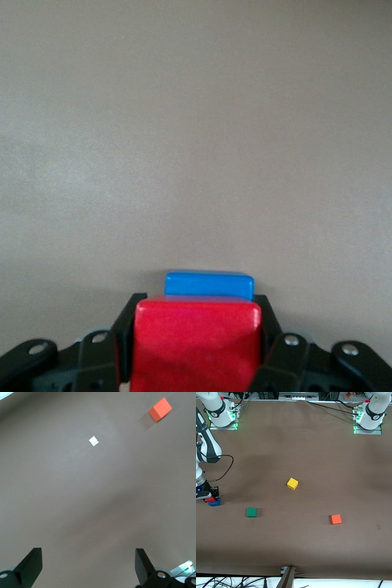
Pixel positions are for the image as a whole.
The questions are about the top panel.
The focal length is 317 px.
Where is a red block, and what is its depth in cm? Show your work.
Position in the image: (196, 344)
Opposite edges: (133, 345), (260, 345)
Size in pixels = 260 - 133 = 127 px
Physical size: about 5.0 cm
Depth = focal length * physical size / size in pixels = 317 * 5.0 / 127 = 12.5 cm
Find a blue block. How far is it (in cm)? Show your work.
Position in the image: (209, 285)
Opposite edges: (165, 281), (254, 287)
Size in pixels = sqrt((254 - 165)^2 + (287 - 281)^2) = 89 px
Physical size: about 4.9 cm
Depth = focal length * physical size / size in pixels = 317 * 4.9 / 89 = 17.5 cm
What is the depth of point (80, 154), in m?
0.229
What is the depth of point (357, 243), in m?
0.231
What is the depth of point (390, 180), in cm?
24.1
